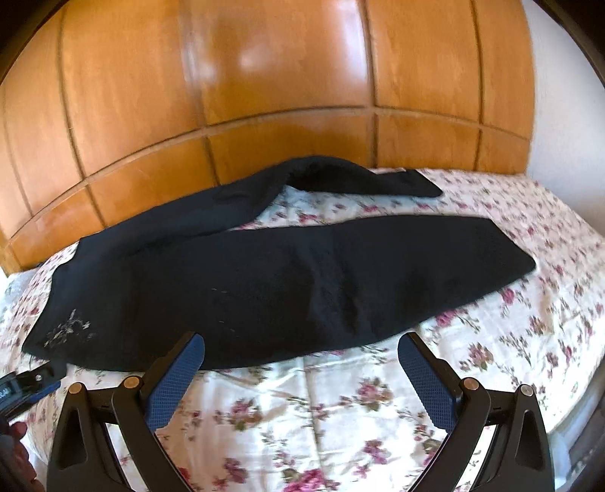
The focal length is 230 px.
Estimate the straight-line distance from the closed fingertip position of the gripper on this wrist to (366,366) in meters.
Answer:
0.079

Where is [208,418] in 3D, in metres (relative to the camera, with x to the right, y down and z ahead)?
(-0.071, 0.120, 0.138)

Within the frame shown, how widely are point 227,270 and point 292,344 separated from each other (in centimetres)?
12.7

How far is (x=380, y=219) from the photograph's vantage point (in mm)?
315

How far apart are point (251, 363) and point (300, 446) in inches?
3.06

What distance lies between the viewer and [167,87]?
1.101 feet

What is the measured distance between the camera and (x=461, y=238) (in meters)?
0.271

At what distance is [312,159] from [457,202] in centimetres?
30.1

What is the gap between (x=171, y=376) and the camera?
0.231 ft

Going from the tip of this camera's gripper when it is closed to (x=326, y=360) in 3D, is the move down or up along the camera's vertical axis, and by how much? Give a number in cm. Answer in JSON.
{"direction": "down", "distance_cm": 4.3}

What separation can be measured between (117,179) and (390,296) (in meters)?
0.656

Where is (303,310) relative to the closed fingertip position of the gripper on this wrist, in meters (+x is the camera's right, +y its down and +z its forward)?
(0.001, 0.007, 0.074)

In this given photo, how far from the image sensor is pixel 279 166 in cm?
36.0

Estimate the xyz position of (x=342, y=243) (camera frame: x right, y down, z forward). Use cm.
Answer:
(5.1, -2.1, 28.0)

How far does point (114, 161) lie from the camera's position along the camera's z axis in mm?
401

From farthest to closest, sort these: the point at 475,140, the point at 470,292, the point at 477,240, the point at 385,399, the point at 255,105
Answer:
the point at 475,140, the point at 255,105, the point at 477,240, the point at 470,292, the point at 385,399

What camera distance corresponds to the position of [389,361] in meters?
0.168

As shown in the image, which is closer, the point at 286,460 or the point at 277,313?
the point at 286,460

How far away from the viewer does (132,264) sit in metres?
0.289

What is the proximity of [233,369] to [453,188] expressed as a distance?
0.540 metres

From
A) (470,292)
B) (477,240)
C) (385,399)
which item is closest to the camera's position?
(385,399)

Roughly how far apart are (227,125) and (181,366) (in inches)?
19.75

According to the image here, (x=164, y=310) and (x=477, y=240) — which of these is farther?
(x=477, y=240)

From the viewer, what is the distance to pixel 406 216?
12.52 inches

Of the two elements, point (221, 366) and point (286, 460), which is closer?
point (286, 460)

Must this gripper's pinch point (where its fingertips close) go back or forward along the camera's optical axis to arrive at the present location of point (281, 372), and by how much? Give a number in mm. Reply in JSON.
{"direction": "forward", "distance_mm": 39}

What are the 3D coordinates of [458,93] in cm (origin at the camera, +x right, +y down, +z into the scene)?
(43.4, -46.3, 39.9)
